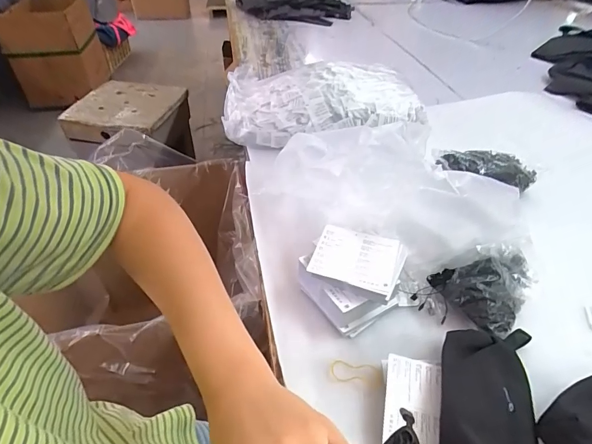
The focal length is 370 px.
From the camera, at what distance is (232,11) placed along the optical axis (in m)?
1.831

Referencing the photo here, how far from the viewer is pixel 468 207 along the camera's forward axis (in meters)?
0.457

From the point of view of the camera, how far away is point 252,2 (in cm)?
164.2

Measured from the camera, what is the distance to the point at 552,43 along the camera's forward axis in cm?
124.2

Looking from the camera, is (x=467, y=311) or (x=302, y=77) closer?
(x=467, y=311)

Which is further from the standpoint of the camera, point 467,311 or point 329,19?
point 329,19

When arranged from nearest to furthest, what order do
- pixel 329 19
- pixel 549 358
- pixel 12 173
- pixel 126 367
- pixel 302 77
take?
1. pixel 12 173
2. pixel 549 358
3. pixel 126 367
4. pixel 302 77
5. pixel 329 19

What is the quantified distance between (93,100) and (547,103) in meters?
1.616

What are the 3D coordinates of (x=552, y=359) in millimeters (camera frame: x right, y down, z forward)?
(307, 164, 443)

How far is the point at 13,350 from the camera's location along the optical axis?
0.785ft

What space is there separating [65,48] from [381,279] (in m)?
2.674

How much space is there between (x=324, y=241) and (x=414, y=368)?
7.22 inches

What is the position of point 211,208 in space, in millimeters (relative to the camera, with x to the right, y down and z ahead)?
(-241, -37, 1050)

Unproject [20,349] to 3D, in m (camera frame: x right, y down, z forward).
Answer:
(-0.182, 0.084, 0.245)

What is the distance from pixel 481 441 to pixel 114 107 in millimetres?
1681

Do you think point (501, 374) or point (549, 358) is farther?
point (549, 358)

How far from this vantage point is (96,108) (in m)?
1.550

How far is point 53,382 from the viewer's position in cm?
27.6

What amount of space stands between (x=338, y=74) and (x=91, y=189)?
2.089ft

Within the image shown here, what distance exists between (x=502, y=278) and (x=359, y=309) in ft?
0.585

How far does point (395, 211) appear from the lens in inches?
18.93

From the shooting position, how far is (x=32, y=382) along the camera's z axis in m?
0.254

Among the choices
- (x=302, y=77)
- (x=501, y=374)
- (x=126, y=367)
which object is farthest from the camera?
(x=302, y=77)
